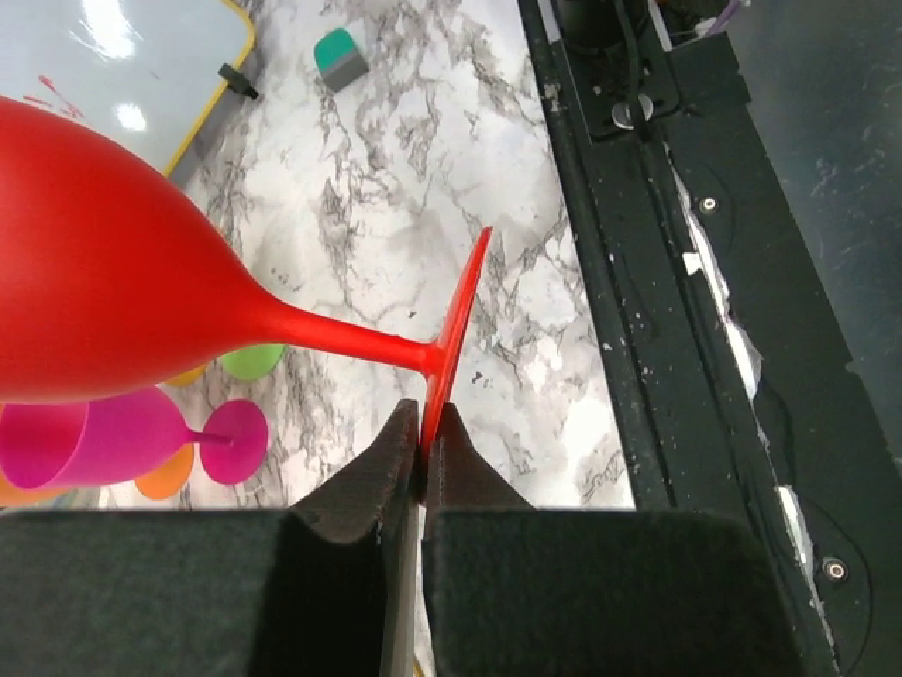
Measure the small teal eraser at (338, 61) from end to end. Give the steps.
True size ~ 5.3 cm
Opposite edges: (324, 37), (351, 82)
Apparent size = sqrt((351 - 324)**2 + (82 - 37)**2) = 52 px
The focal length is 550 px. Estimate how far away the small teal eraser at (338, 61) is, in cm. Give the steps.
Distance from the camera = focal length * true size / apparent size = 550 * 5.3 / 52 = 56.1 cm
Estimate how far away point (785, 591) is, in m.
0.03
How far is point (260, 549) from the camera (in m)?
0.04
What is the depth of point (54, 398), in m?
0.13
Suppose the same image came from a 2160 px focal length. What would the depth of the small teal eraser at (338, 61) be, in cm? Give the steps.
Distance from the camera = focal length * true size / apparent size = 2160 * 5.3 / 52 = 220.2 cm
